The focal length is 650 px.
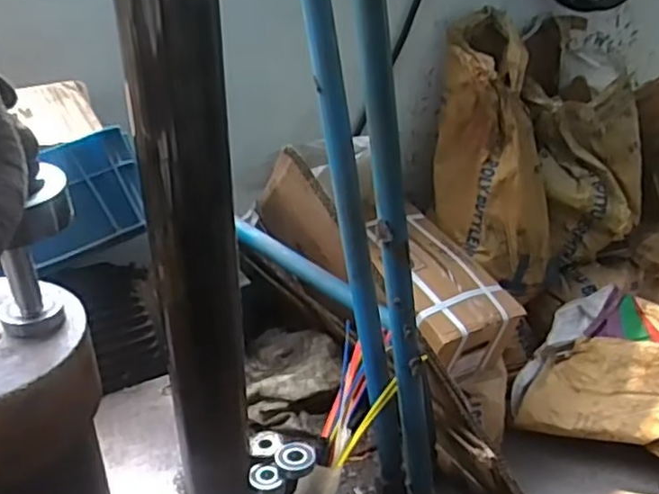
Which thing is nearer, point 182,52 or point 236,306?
point 182,52

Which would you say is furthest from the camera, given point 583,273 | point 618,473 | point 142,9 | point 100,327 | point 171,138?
point 583,273

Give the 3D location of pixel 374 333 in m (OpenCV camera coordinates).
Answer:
(0.048, 0.091, 0.675)

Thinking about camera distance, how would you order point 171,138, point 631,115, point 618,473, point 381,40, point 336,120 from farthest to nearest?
point 631,115, point 618,473, point 336,120, point 381,40, point 171,138

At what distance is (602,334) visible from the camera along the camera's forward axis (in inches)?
54.00

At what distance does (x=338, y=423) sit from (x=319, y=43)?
1.270 ft

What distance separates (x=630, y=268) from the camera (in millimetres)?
1528

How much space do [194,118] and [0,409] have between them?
219mm

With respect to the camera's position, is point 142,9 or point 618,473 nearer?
point 142,9

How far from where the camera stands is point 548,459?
125.4 cm

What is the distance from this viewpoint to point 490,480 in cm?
73.7

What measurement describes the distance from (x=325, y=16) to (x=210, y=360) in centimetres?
30.8

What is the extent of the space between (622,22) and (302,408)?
1404 mm

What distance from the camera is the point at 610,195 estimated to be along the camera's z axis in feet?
4.649

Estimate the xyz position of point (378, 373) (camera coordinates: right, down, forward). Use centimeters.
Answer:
(5.4, 13.7, 68.9)

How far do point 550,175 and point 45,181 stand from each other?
1220 mm

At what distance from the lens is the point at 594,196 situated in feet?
4.633

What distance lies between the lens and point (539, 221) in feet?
4.457

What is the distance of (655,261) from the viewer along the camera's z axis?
1.511 metres

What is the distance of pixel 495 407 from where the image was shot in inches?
47.76

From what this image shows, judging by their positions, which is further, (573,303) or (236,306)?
(573,303)

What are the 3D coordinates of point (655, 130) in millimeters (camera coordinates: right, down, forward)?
(774, -277, 1489)

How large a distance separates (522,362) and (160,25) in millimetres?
1180
